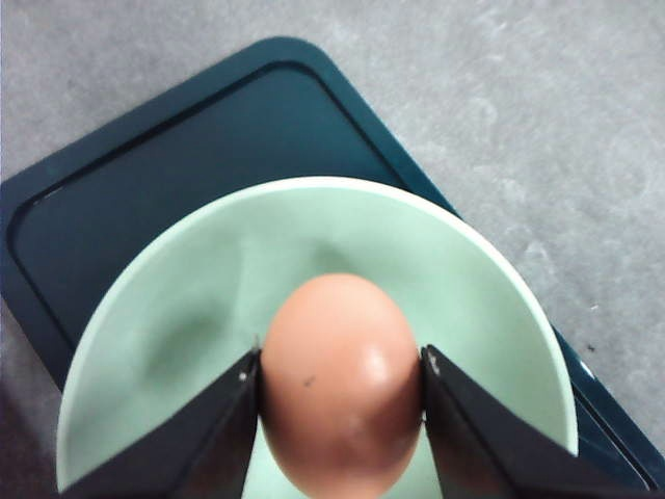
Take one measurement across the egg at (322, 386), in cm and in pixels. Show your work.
True span ≈ 3.7 cm
Edges: (264, 388), (418, 384)
Apparent span = √((418 - 264)² + (388 - 384)²) = 154 px
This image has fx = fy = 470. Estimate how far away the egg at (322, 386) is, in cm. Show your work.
Distance from the camera = focal length × true span / apparent span = 470 × 3.7 / 154 = 11.3 cm
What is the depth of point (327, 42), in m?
0.230
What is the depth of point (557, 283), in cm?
20.7
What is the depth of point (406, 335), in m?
0.117
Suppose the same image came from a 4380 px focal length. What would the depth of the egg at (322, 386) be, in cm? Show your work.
Distance from the camera = focal length × true span / apparent span = 4380 × 3.7 / 154 = 105.2 cm
